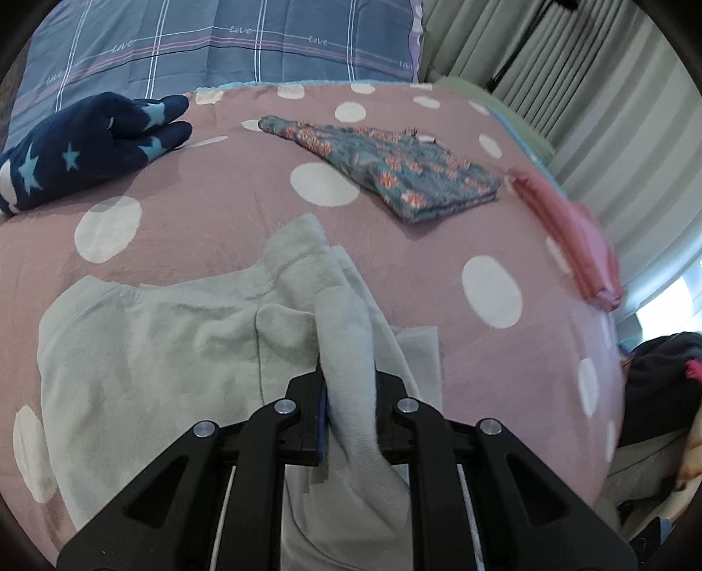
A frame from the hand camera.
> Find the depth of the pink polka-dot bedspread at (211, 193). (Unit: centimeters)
19.6 cm
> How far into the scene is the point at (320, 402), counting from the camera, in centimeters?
8.4 cm
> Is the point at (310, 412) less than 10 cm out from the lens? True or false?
true
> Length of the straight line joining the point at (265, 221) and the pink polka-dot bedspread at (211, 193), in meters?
0.059 m
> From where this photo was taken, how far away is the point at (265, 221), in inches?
7.6 in
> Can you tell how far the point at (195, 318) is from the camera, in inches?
5.2 in
